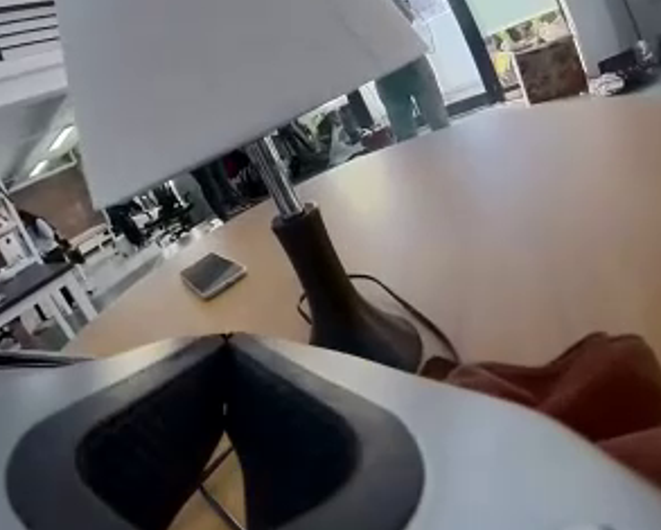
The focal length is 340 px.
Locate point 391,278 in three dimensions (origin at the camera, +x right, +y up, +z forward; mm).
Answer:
(60, -14, 350)

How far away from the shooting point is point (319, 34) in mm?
125

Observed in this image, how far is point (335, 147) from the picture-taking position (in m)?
3.77

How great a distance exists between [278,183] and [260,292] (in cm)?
23.6

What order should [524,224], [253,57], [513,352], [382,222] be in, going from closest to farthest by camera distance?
[253,57], [513,352], [524,224], [382,222]

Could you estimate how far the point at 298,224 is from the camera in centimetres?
22.3

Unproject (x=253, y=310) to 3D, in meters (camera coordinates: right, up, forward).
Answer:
(-0.086, -0.054, 0.396)

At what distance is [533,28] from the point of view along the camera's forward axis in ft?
8.59

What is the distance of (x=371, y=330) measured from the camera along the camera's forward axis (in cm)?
26.0

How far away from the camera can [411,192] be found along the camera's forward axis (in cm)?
50.7

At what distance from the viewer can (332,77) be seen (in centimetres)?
13.0

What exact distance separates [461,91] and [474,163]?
344.7cm

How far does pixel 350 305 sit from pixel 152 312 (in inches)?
14.55

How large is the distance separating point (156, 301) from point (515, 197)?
0.53 metres

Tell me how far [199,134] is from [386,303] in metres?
0.23

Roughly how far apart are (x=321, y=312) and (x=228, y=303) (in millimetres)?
213

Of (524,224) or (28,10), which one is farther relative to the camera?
(28,10)

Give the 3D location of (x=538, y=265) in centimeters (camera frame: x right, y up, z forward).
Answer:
(16.8, -0.7, 27.5)

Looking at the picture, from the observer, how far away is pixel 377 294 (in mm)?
338

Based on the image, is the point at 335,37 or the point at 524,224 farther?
the point at 524,224

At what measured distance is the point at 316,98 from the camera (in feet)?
0.42

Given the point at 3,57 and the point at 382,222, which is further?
the point at 3,57

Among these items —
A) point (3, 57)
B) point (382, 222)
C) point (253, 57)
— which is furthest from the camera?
point (3, 57)
